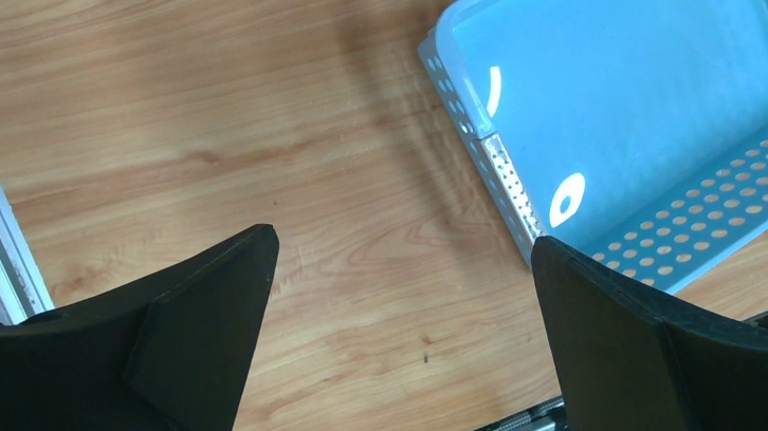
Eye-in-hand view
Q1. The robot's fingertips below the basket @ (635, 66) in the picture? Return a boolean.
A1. True

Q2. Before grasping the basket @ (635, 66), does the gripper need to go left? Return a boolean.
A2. False

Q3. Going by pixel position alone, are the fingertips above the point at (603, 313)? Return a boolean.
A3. True

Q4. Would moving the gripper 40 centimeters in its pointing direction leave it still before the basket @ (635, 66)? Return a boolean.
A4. False

